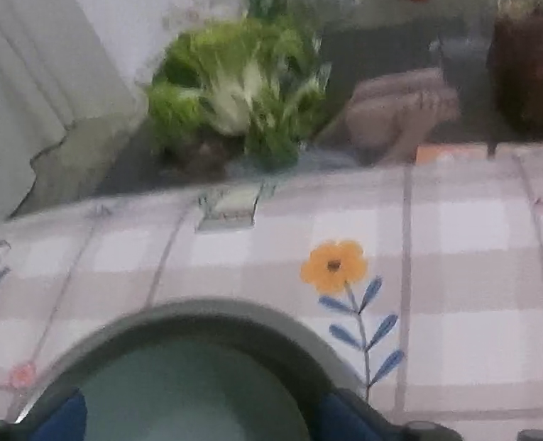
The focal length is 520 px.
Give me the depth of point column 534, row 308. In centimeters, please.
22.9 centimeters
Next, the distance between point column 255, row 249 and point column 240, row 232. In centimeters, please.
1.9 centimeters
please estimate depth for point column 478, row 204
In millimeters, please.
286 millimeters
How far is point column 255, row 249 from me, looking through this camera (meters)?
0.312 meters
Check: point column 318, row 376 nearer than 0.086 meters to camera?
no
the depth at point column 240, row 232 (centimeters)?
32.6 centimeters
